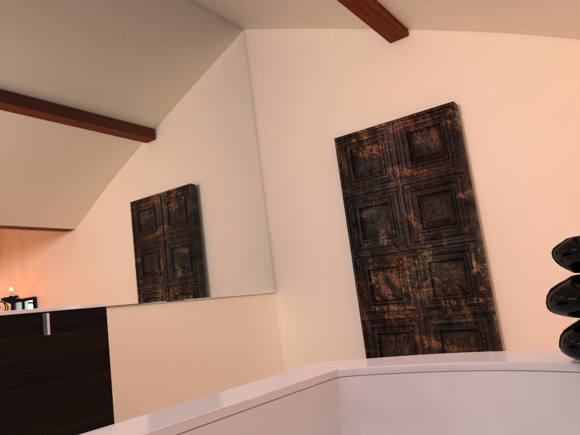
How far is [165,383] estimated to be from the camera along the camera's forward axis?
2218 mm

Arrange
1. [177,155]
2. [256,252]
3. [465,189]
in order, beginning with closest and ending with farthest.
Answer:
1. [465,189]
2. [177,155]
3. [256,252]

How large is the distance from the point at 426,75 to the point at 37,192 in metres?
1.83

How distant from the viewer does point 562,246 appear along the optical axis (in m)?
0.81

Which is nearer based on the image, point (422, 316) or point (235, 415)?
point (235, 415)

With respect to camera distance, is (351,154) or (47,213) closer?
(47,213)

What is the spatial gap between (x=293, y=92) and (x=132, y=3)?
973 mm

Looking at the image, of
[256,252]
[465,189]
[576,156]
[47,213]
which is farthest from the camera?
[256,252]

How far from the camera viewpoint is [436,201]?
2.31 m

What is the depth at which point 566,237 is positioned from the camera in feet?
6.76

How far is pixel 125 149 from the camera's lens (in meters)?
2.25

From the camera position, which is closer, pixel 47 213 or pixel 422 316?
pixel 47 213

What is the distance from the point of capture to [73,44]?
216 cm

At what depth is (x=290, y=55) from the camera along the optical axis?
117 inches

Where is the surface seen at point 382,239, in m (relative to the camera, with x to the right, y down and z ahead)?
(0.46, 0.01, 2.48)

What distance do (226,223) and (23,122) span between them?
1.10m

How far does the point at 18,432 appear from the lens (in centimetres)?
135

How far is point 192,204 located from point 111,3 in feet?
3.35

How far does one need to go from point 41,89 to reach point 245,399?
172 centimetres

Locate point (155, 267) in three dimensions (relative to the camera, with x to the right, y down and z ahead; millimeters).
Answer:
(-605, 133, 2259)

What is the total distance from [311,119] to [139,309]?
1.43 meters

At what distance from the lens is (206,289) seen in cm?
248

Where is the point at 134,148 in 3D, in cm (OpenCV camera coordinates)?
(-71, -41, 230)
